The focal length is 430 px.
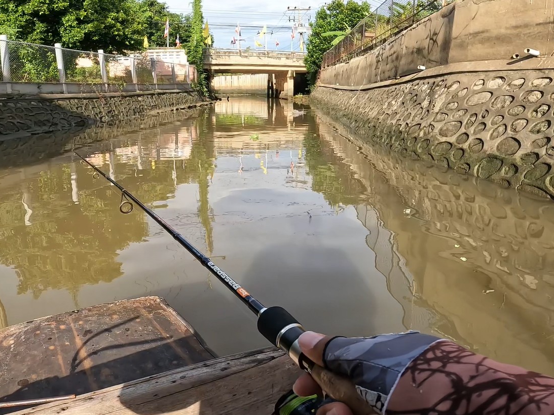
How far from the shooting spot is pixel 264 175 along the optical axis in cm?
731

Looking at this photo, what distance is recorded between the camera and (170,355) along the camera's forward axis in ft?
7.24

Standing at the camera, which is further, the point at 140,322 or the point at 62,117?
the point at 62,117

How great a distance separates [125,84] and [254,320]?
1946 centimetres

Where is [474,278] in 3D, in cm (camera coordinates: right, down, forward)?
(155, 56, 340)

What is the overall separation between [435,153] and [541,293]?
4.79 m

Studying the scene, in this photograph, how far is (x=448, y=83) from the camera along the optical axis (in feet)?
28.2

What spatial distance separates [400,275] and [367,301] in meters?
0.56

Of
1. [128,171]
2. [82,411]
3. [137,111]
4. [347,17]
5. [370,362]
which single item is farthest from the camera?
[347,17]

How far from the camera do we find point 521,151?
5928mm

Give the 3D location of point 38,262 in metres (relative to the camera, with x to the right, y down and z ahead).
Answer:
(-2.08, 0.48, 3.78)

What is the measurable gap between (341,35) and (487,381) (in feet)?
113

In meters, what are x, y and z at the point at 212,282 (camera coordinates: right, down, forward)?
(-0.51, 0.59, 3.42)

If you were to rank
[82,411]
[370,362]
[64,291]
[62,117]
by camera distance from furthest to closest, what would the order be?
1. [62,117]
2. [64,291]
3. [82,411]
4. [370,362]

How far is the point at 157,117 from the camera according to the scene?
20250 millimetres

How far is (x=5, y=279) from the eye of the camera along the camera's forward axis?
11.4 ft

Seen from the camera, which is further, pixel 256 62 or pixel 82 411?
pixel 256 62

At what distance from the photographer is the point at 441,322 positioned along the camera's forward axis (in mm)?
2833

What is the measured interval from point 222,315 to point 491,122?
5.72 meters

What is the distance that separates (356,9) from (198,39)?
1307 cm

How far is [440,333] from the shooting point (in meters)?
2.70

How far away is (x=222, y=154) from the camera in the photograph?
960 centimetres

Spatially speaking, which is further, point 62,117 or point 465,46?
point 62,117
